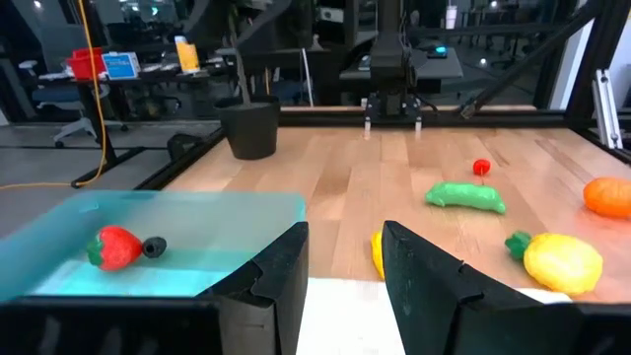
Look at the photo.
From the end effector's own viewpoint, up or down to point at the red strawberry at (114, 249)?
down
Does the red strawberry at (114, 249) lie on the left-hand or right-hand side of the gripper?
left
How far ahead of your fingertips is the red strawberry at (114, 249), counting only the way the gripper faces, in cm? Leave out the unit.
17.3
